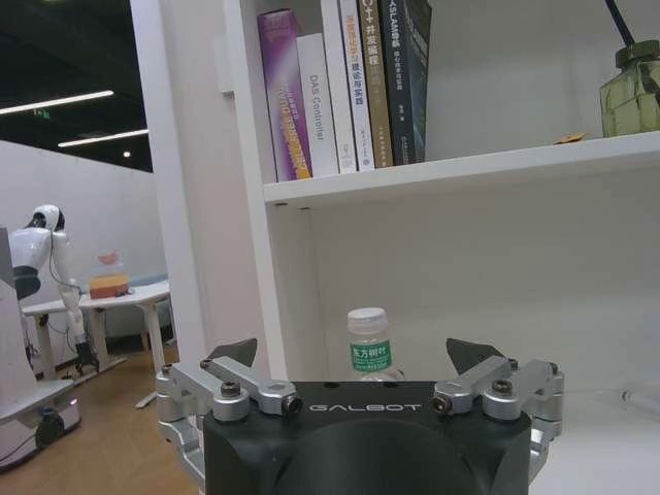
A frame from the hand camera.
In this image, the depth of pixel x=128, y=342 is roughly 404.5 cm.
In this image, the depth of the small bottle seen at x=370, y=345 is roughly 40.4 cm.
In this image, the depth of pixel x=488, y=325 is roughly 63.6 cm.
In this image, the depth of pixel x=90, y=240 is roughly 405.4 cm.
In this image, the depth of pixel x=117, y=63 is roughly 477.6 cm.
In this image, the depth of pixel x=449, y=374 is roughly 64.5 cm.
